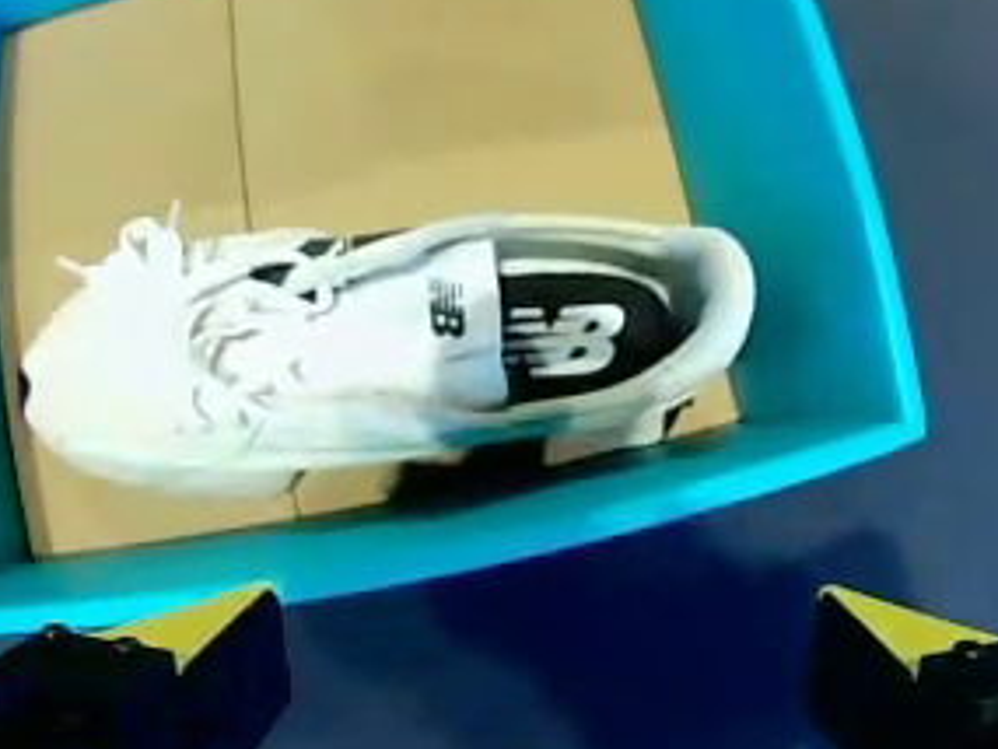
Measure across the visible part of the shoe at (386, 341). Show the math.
True size ≈ 7.7 cm
Opposite edges: (385, 237), (388, 464)
Size in pixels = √((388 - 385)² + (464 - 237)²) = 227 px
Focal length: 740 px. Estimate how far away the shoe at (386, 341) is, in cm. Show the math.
Depth = focal length · true size / size in pixels = 740 · 7.7 / 227 = 25.1 cm
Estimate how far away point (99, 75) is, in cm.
31.4
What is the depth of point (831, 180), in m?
0.235
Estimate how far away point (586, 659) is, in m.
0.325
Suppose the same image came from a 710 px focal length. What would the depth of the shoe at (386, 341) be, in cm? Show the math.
Depth = focal length · true size / size in pixels = 710 · 7.7 / 227 = 24.1 cm
